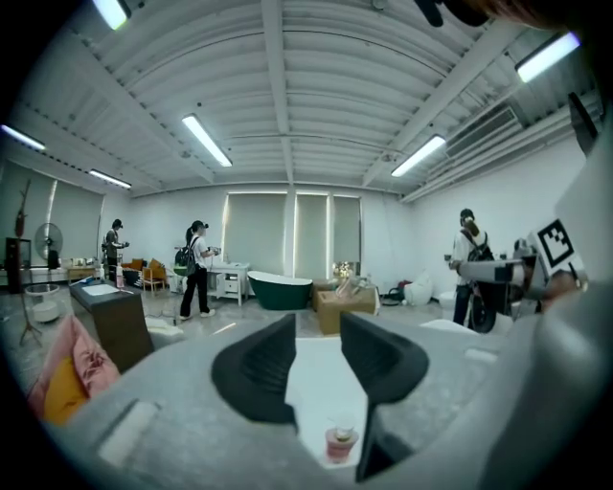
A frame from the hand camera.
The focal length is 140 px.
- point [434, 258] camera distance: 11.6ft.
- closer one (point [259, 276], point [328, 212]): Point [259, 276].
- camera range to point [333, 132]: 7.8ft.
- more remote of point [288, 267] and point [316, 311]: Point [288, 267].
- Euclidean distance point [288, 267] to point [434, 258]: 14.2ft.
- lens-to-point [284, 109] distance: 5.6ft.
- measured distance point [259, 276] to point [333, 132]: 11.7ft.
